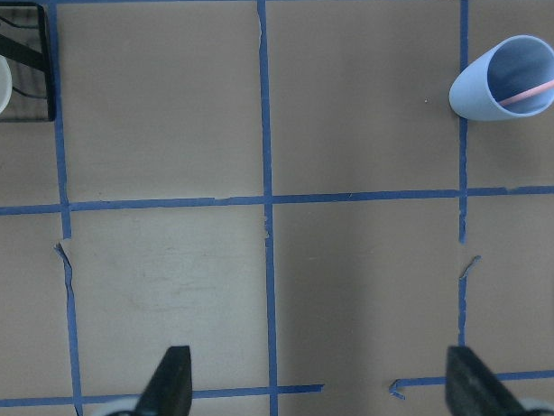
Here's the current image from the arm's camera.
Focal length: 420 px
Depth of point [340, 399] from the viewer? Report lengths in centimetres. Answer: Approx. 53.0 centimetres
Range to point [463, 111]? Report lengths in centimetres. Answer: Approx. 47.7 centimetres
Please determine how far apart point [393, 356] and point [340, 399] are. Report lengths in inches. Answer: Approx. 3.4 inches
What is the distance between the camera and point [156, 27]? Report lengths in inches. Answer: Approx. 19.1 inches
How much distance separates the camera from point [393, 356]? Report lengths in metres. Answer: Approx. 0.527 metres
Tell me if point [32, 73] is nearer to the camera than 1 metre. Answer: Yep
